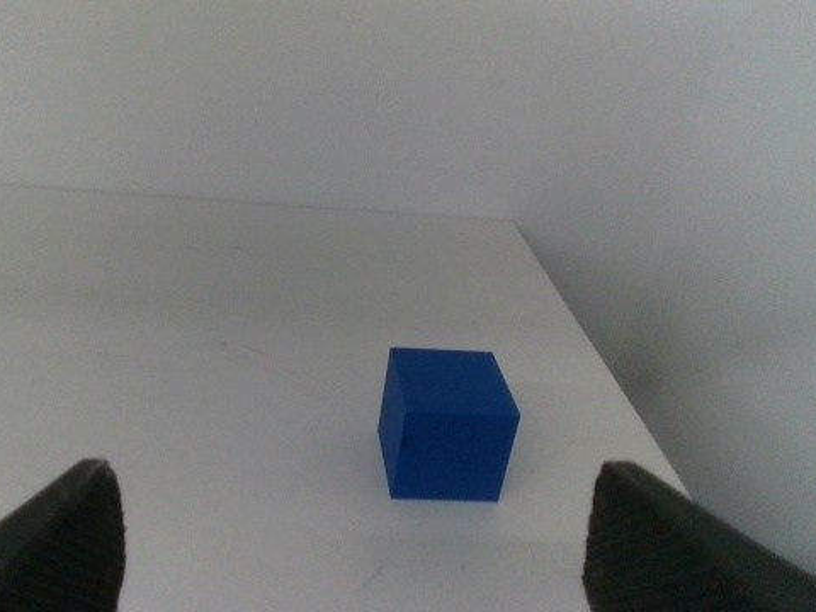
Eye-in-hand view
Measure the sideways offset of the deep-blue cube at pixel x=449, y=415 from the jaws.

Approximately 1.9 in to the right.

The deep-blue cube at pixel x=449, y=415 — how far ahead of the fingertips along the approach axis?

That'd be 7.4 in.

